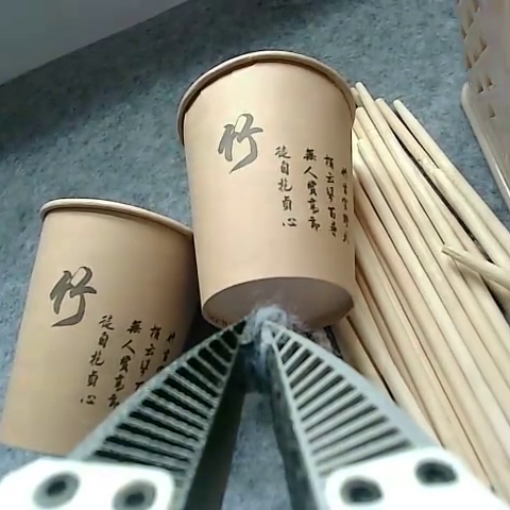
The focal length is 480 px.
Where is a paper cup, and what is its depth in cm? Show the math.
Position in the image: (111, 305)
Edges: (23, 316), (180, 347)
Span in pixels = sqrt((180 - 23)^2 + (347 - 316)^2) = 160 px
True span ≈ 5.7 cm
Depth = focal length * true span / span in pixels = 480 * 5.7 / 160 = 17.1 cm
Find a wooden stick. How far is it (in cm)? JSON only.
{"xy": [481, 411], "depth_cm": 15.9}
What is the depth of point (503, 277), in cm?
17.7
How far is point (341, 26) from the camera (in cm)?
29.4
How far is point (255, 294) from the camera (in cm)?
15.2
